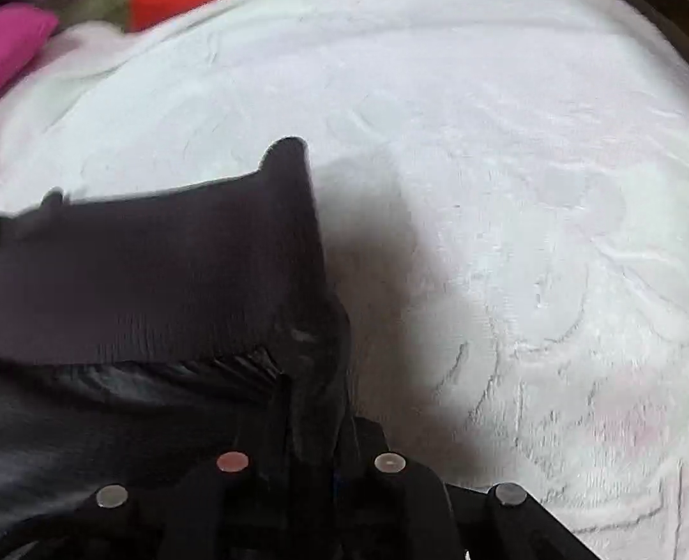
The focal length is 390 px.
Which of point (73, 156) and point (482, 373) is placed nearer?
point (482, 373)

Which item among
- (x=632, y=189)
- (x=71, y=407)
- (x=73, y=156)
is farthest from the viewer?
(x=73, y=156)

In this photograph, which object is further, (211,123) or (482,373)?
(211,123)

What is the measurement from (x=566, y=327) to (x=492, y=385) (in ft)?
0.127

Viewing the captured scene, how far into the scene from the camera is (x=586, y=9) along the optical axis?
9.76 inches

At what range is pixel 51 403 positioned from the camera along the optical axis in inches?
5.08

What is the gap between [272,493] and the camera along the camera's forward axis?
0.227ft

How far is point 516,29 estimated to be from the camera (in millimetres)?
236

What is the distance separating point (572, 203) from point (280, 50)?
0.241 meters

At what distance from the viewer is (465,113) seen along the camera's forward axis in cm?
19.4

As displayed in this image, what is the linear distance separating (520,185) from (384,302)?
87mm

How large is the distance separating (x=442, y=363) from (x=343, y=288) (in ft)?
0.162

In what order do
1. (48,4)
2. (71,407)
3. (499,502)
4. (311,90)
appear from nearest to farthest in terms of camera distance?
(499,502) < (71,407) < (311,90) < (48,4)

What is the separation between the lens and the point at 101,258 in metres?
0.160

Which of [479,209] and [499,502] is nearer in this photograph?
[499,502]

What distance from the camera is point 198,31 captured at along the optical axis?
334 millimetres

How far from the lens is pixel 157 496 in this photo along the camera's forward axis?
0.064 metres

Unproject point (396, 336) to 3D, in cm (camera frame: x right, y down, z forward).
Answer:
(1.9, 2.1, 14.4)

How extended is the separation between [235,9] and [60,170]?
0.820 ft

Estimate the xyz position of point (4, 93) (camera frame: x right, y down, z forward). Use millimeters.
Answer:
(-438, -252, 319)

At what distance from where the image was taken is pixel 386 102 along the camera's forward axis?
209mm

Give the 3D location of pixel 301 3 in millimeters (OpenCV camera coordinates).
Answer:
(-35, -275, 315)

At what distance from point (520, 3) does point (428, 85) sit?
0.182 m
